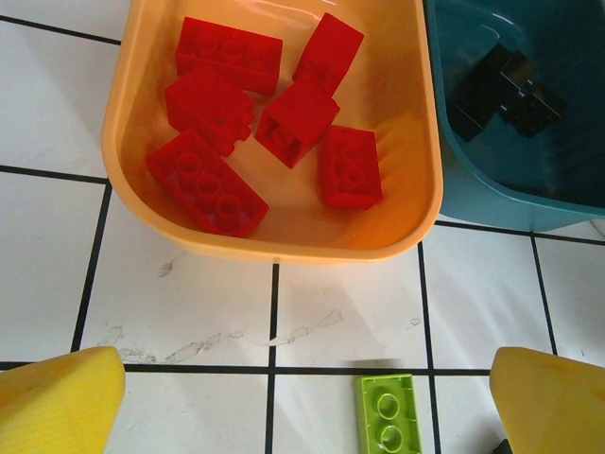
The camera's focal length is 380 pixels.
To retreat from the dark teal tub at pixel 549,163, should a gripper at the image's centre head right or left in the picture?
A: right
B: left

B

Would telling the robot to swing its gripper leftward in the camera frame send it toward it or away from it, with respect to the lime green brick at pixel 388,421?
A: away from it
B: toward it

A

